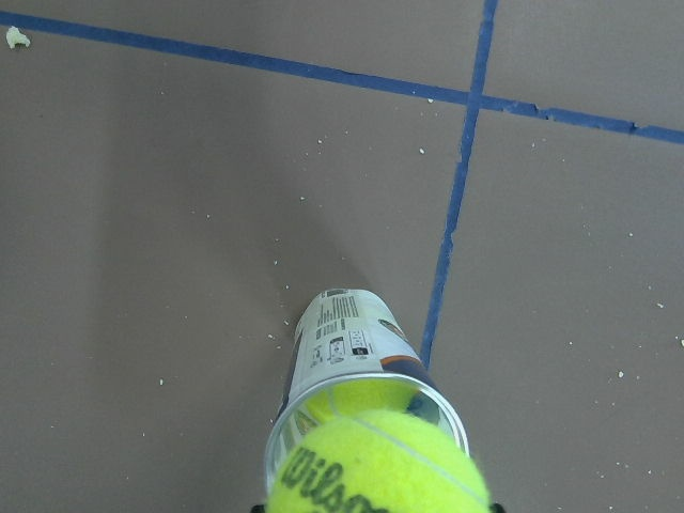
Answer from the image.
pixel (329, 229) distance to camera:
38.2 centimetres
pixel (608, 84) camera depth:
37.7 centimetres
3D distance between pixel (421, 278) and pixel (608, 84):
20.4 centimetres
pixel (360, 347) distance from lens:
21.3 centimetres
